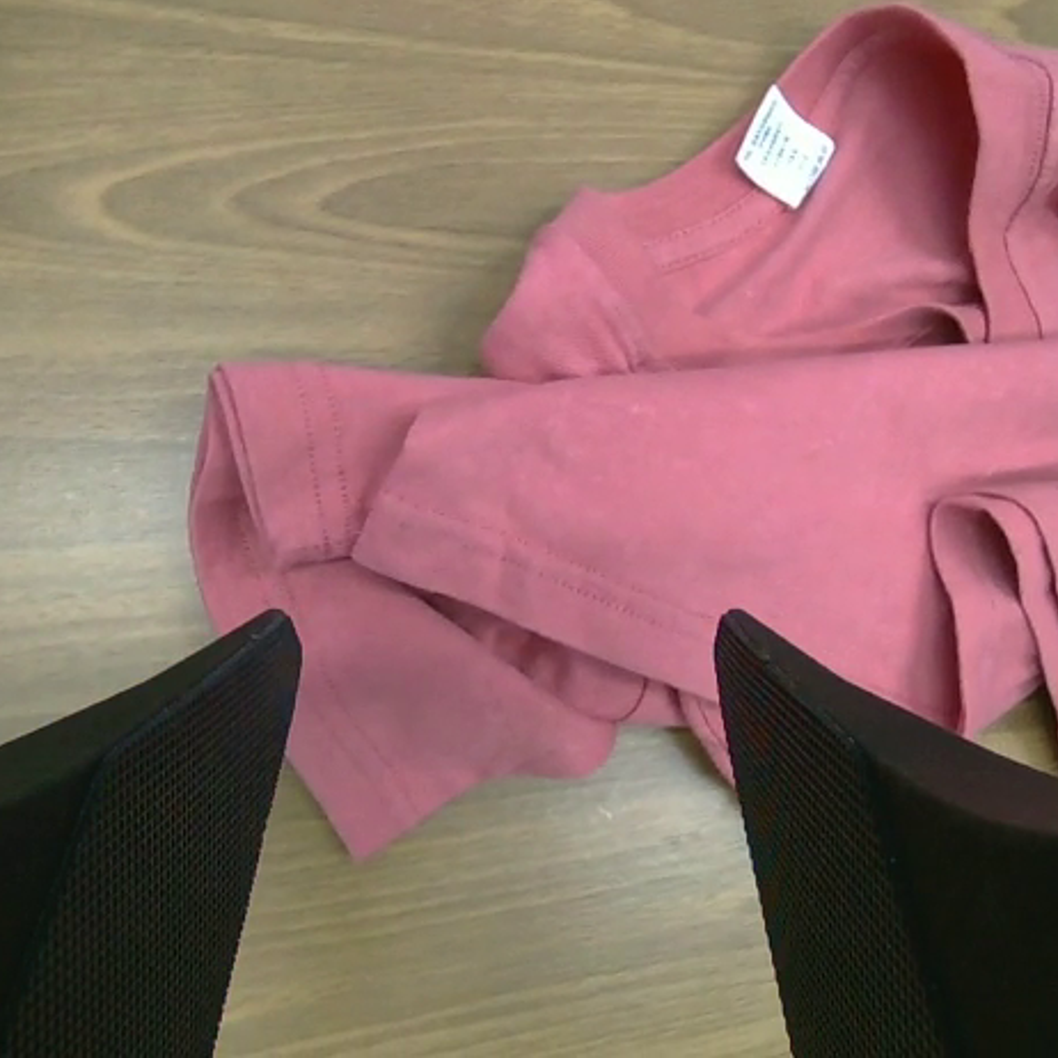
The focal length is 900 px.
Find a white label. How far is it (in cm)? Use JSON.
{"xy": [786, 152], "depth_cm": 27.5}
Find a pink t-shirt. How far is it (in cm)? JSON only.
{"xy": [933, 415], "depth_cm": 26.3}
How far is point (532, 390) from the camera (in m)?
0.226
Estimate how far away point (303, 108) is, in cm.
25.0
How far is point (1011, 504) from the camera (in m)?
0.264
